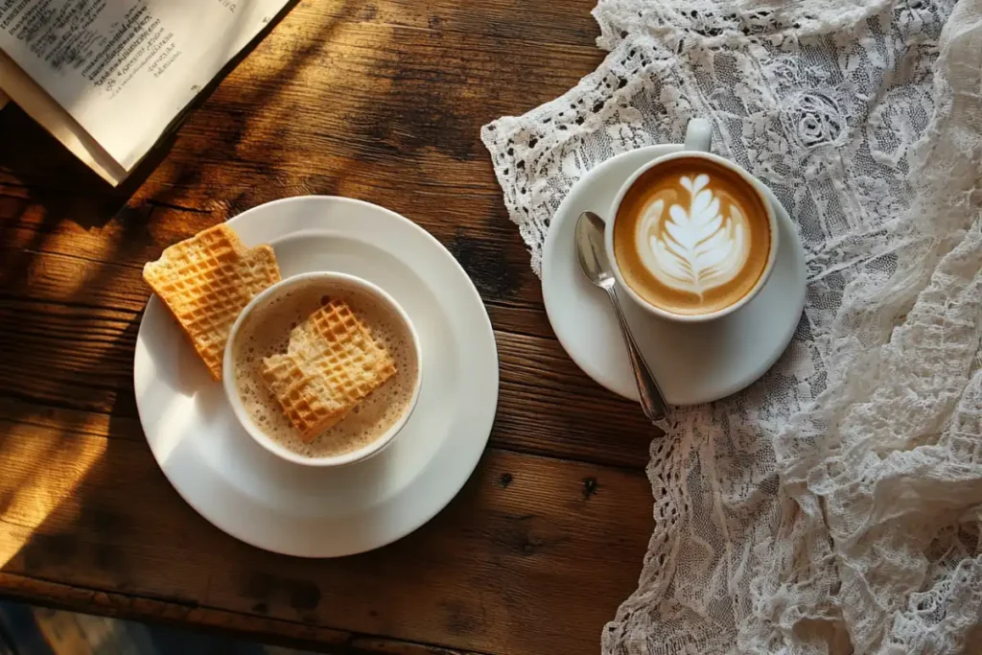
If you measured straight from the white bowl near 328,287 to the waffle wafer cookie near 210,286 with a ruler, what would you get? About 61 mm.
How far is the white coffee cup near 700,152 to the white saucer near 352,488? ~256 mm
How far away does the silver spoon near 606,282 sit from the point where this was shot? Estimated at 719 mm.
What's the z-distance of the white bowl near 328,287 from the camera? It's 702 mm away.
